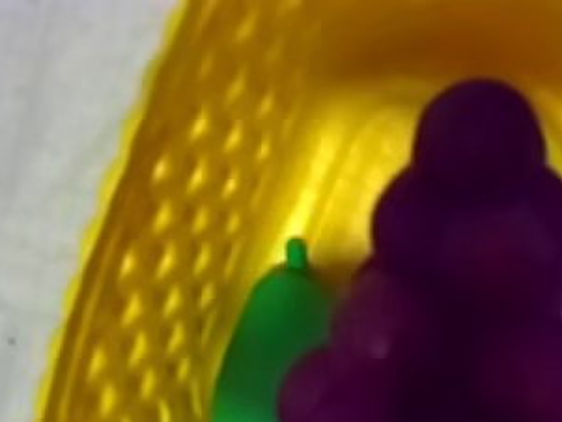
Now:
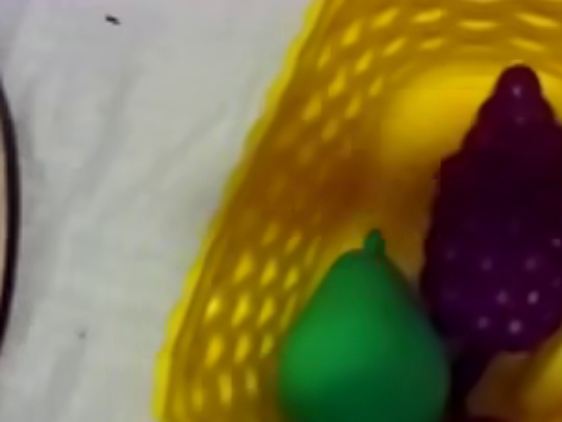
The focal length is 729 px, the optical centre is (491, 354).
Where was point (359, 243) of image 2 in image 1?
[282, 255]
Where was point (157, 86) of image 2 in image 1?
[75, 70]
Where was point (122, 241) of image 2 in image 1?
[45, 243]
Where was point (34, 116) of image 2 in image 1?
out of view
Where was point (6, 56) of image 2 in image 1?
out of view
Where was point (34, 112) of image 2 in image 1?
out of view
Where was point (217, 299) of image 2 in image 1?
[102, 352]
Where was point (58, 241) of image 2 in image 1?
out of view
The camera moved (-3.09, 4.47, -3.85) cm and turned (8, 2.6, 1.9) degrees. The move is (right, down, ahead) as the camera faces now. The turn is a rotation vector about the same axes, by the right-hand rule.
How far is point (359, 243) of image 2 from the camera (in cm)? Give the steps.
Same point in image 1: (282, 255)
Lens distortion: too large to triangulate
Estimated depth ≈ 28.1 cm
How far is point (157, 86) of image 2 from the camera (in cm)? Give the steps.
Same point in image 1: (75, 70)
Lens distortion: too large to triangulate
Estimated depth ≈ 27.9 cm
